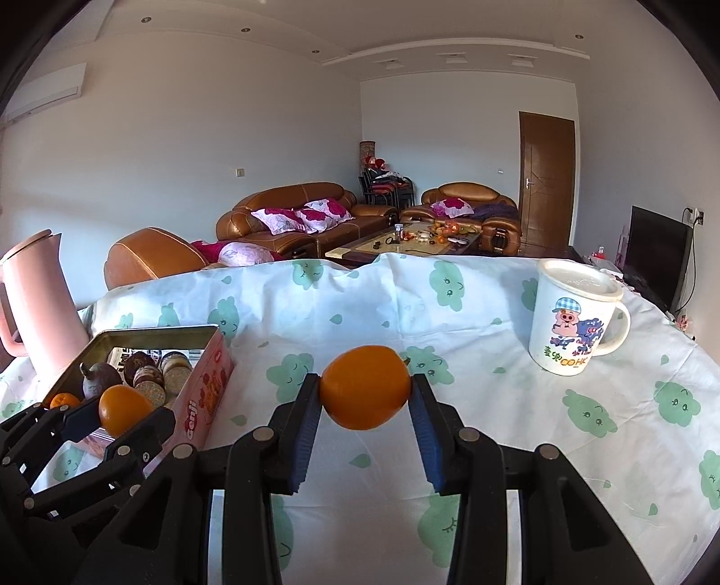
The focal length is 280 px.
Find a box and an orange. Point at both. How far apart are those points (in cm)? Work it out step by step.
Box: pixel (198, 398), depth ≈ 18.2 cm
Orange: pixel (366, 382), depth ≈ 10.9 cm
Offset in the image plane ≈ 13.7 cm
Depth offset = 18.2 - 10.9 = 7.3 cm
Total distance = sqrt(offset in the image plane^2 + depth offset^2) = sqrt(13.7^2 + 7.3^2) = 15.5 cm
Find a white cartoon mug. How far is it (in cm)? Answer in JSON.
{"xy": [578, 299], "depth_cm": 18.3}
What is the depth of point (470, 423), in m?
0.188
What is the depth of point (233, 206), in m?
2.485
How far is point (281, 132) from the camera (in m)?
2.721
